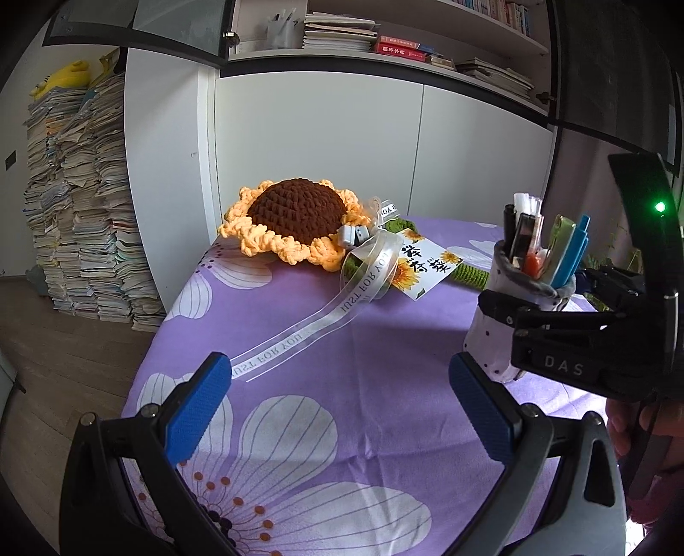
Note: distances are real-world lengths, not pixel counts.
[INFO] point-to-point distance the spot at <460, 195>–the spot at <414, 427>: 721 mm
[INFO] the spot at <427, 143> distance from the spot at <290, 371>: 661 mm
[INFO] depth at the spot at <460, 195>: 705 mm
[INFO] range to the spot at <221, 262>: 313 mm
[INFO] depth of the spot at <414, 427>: 156 mm
